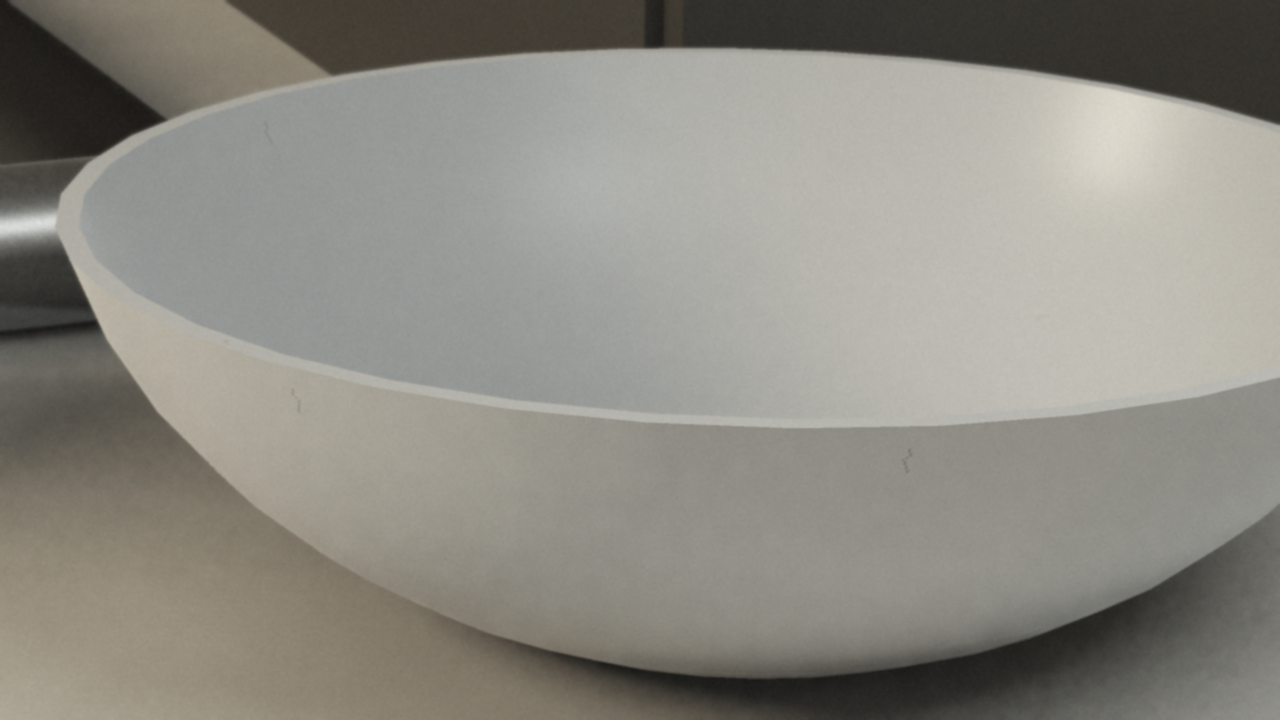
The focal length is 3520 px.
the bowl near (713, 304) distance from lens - 20.9 inches.
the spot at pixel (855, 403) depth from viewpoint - 20.4 inches.
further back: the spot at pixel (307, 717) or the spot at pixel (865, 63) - The spot at pixel (865, 63).
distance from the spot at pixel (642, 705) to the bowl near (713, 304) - 4.5 inches.
